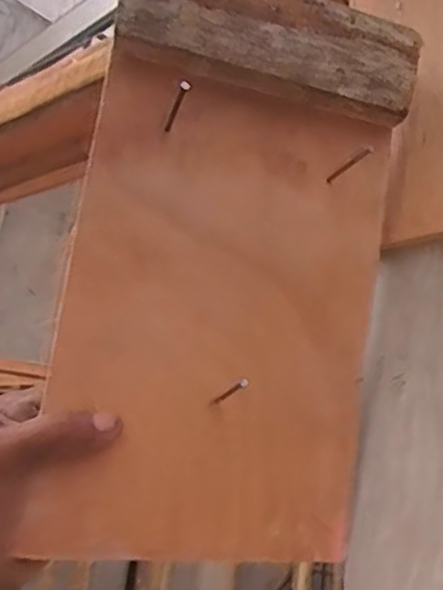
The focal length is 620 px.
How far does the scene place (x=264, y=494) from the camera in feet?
1.209

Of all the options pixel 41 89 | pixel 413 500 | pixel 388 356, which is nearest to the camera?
pixel 413 500

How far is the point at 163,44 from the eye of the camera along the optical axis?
35.1 centimetres

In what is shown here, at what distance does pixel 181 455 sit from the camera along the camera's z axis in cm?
36.6

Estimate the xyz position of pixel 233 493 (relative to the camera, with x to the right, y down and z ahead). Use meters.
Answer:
(0.009, 0.112, 0.366)

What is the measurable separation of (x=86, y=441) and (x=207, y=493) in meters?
0.074

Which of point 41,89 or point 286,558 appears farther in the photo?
point 41,89

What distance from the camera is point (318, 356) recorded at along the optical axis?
37.4cm

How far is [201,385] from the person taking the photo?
372 millimetres

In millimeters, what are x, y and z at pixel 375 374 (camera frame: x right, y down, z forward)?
(98, 50, 389)

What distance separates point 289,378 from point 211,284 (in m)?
0.072

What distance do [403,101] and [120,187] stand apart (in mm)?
178

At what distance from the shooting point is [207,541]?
1.186 ft

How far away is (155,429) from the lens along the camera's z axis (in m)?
0.368

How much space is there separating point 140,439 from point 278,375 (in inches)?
3.31

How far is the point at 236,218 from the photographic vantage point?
14.82 inches

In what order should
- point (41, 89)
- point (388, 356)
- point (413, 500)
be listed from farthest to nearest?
point (41, 89)
point (388, 356)
point (413, 500)

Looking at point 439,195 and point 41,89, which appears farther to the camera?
point 41,89

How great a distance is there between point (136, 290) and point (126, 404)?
64mm

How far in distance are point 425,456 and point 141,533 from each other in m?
0.160

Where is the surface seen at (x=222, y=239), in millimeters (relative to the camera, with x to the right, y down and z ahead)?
(2, -34, 374)

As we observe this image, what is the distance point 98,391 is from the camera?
366 mm

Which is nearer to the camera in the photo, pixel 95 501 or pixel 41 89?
pixel 95 501
